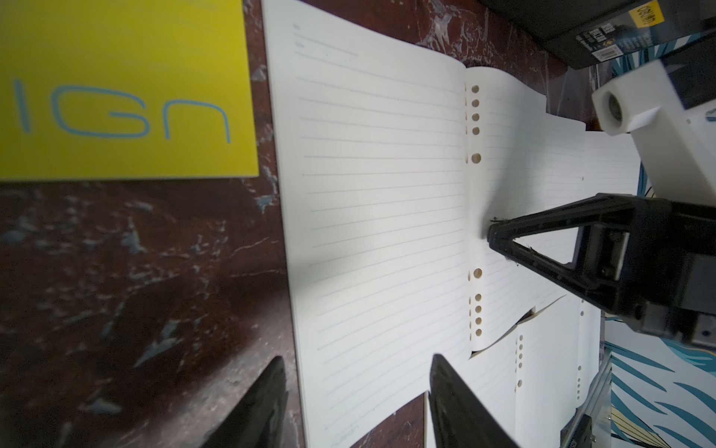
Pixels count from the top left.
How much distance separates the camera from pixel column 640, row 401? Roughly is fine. 558 mm.
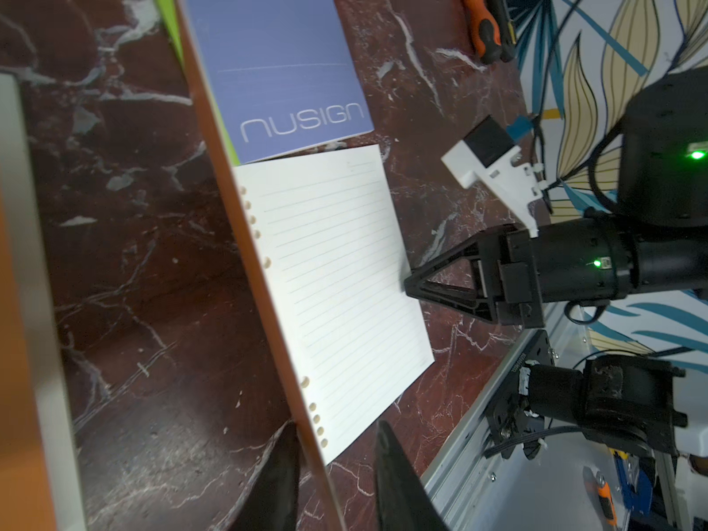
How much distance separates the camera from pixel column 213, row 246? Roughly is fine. 184 mm.
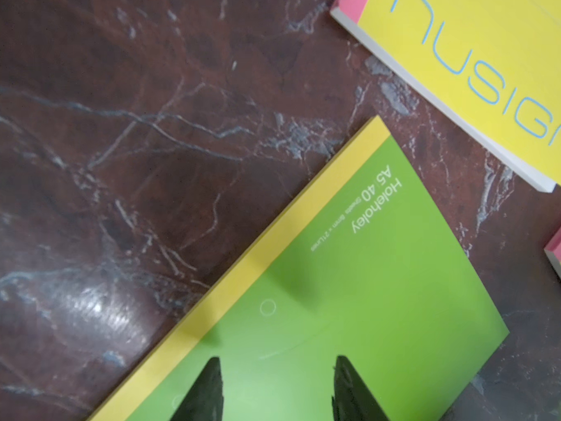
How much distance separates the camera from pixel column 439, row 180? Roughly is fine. 133 mm.
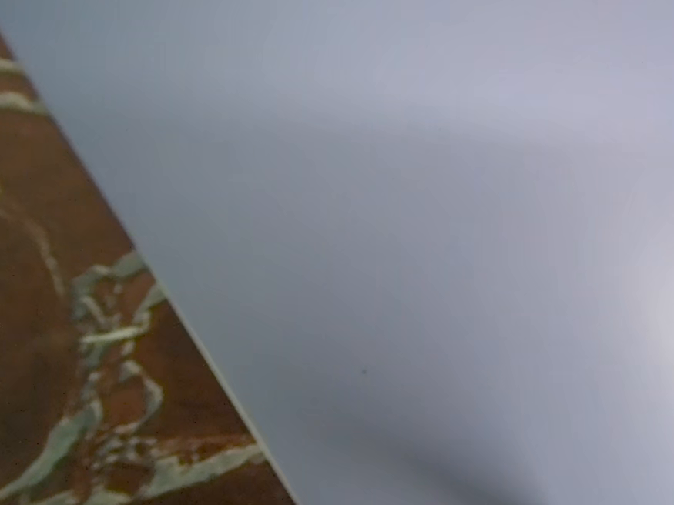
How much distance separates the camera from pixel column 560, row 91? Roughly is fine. 62 mm.
